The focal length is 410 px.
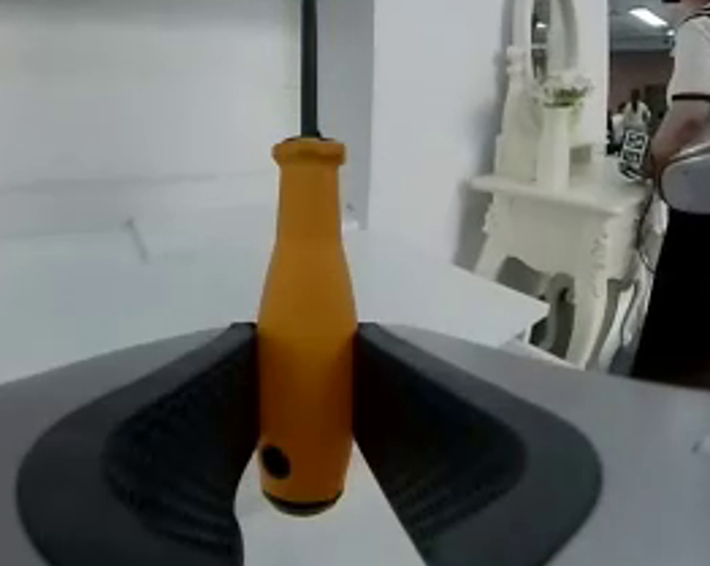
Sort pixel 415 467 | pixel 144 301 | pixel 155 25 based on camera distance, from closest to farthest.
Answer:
pixel 415 467 → pixel 144 301 → pixel 155 25

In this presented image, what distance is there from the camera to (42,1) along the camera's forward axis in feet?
1.456

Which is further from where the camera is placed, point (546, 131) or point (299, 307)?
point (546, 131)

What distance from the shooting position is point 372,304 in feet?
1.755

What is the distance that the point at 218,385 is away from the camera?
0.088 metres

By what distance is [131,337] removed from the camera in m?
0.412

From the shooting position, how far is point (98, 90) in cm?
57.1

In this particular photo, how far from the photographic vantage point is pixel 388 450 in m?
0.101

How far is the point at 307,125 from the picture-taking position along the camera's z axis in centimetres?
10.5

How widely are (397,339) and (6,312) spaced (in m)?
0.501

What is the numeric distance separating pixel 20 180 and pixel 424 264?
2.285 feet

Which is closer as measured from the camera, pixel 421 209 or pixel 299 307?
pixel 299 307

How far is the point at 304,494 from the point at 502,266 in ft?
4.264

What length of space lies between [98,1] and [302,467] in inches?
30.37

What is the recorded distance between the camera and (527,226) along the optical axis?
1.168 metres

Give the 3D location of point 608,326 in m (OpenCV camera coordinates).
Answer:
(0.875, 0.193, 1.401)

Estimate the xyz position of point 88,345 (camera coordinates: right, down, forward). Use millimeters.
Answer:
(-268, 80, 386)

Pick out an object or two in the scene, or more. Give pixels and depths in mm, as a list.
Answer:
- screwdriver (304, 318): 104 mm
